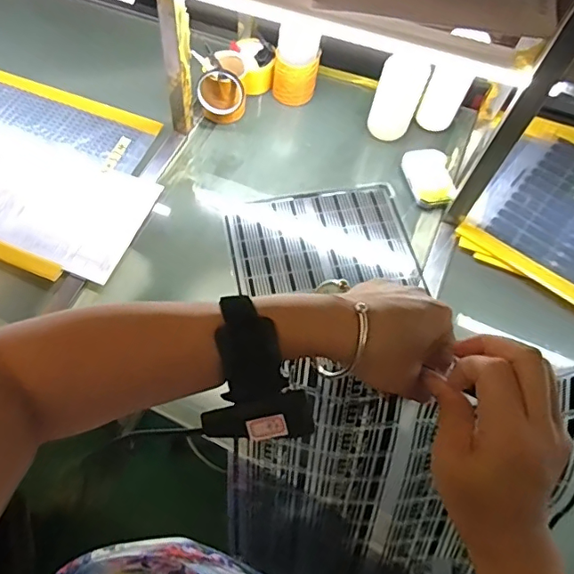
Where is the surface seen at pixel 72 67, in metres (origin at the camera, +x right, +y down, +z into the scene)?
(-0.631, -0.645, 1.356)

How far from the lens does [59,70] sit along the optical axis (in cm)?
134.9

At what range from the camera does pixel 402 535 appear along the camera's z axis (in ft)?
1.72

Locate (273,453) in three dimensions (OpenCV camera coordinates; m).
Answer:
(-0.016, 0.145, 0.452)

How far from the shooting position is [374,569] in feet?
1.82

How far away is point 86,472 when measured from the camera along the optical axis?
3.835ft

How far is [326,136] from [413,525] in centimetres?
65.4

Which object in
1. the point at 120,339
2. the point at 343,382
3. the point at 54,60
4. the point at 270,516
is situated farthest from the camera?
the point at 54,60

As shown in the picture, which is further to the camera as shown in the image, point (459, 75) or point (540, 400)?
point (459, 75)

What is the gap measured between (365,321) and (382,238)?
1.742 feet

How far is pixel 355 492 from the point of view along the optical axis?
0.47 metres

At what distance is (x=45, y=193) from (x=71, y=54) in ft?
2.55

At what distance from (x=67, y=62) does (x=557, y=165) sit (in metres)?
1.24

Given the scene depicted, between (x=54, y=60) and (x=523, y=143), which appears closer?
(x=523, y=143)

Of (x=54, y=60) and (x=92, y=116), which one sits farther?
(x=54, y=60)

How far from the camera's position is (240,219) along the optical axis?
82.3cm

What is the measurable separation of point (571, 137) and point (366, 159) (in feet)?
1.15

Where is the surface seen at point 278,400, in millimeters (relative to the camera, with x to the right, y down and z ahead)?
(-9, 70, 319)

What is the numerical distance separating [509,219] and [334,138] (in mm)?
320

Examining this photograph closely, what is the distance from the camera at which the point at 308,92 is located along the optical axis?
0.94 metres

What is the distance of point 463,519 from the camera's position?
13.14 inches

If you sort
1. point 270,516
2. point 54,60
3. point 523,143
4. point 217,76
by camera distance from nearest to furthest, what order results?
point 270,516, point 217,76, point 523,143, point 54,60

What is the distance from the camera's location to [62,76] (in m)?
1.37
